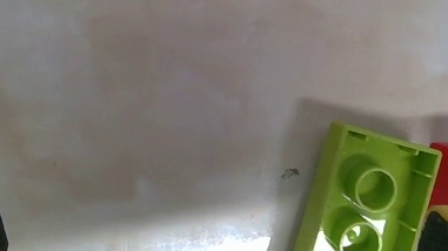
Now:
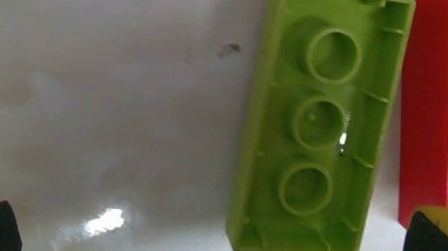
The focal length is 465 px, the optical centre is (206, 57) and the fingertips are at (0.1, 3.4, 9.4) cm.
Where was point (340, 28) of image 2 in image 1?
[383, 169]
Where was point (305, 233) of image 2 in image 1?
out of view
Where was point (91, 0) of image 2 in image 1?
[189, 123]
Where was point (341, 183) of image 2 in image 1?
out of view
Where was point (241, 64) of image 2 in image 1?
[299, 186]
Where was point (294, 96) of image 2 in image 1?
[341, 218]
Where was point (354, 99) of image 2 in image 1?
[389, 226]
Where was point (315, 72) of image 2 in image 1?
[360, 201]
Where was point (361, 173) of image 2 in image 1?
out of view
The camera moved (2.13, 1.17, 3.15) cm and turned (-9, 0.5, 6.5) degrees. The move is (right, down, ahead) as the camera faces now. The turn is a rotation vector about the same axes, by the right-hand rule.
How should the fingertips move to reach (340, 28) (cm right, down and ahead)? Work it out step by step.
Same point in image 1: (383, 169)
Lens distortion: small
With the camera's turn undone = (383, 169) rotated by (9, -0.5, -6.5) degrees = (382, 74)
Parallax in y = 74 - 28 = 46 px
Pixels from centre = 74 - 57 = 17 px
Depth = (focal length * move down - pixels from centre * move ahead) / parallax = (465 * 1.17 - 17 * 3.15) / 46 = (544.05 - 53.55) / 46 = 490.5 / 46 = 10.7 cm
Right of the camera = (x - centre x) * depth / focal length = (340 - 206) * 10.7 / 465 = 3.1 cm
Down from the camera = (y - centre y) * depth / focal length = (28 - 57) * 10.7 / 465 = -0.7 cm
Offset = (right, down, depth) - fingertips = (3.1, -0.7, 10.7) - (0.1, 3.4, 9.4) = (3.0, -4.1, 1.3) cm
Is that point where the fingertips would close? no
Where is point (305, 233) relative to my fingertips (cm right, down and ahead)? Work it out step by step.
Same point in image 1: out of view, so can't triangulate
Depth by eye: about 11.3 cm
Right of the camera = (x - centre x) * depth / focal length = (305 - 206) * 11.3 / 465 = 2.4 cm
Down from the camera = (y - centre y) * depth / focal length = (233 - 57) * 11.3 / 465 = 4.3 cm
Offset = (right, down, depth) - fingertips = (2.4, 4.3, 11.3) - (0.1, 3.4, 9.4) = (2.3, 0.9, 1.9) cm
Is that point where the fingertips would close? maybe
